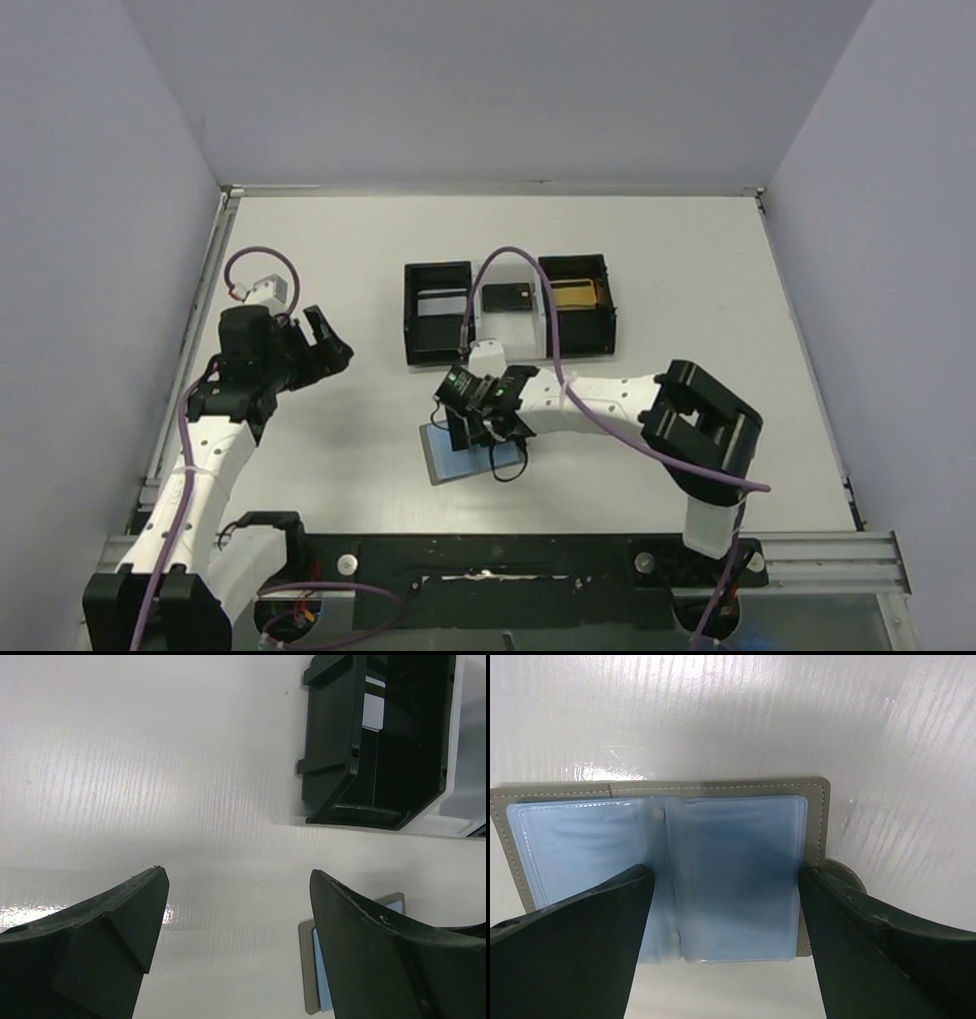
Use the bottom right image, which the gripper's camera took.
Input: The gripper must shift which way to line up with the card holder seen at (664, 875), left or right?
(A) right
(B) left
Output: (B)
